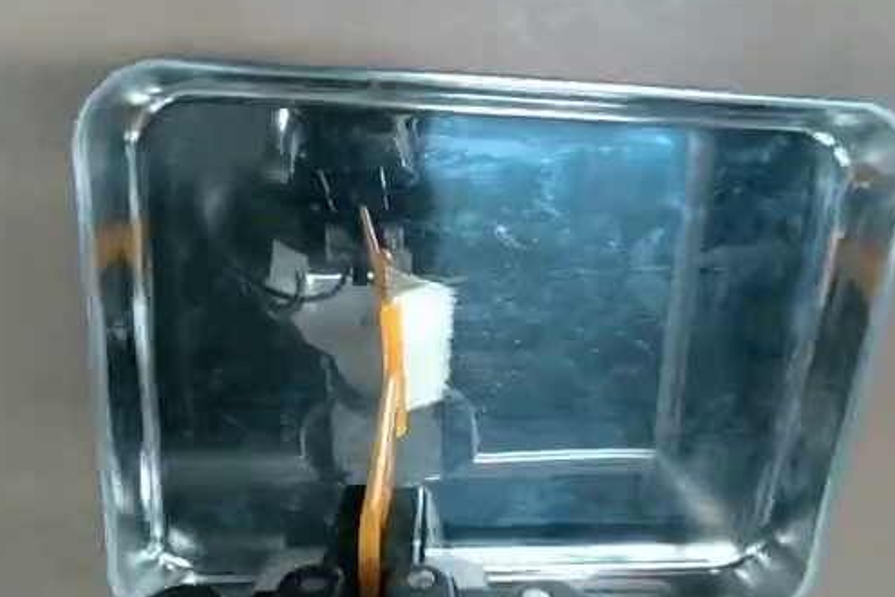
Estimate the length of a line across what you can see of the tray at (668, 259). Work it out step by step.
Actual span ~ 27.0 cm
Edge pixels: (88, 328), (867, 360)
Span in pixels = sqrt((867 - 88)**2 + (360 - 328)**2) = 780 px
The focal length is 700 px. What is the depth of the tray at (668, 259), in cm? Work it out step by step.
Depth = focal length * actual span / span in pixels = 700 * 27.0 / 780 = 24.2 cm
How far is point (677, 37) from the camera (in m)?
0.233
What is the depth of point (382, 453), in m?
0.142
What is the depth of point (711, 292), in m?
0.258
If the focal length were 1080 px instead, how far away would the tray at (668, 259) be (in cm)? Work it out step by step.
Depth = focal length * actual span / span in pixels = 1080 * 27.0 / 780 = 37.4 cm
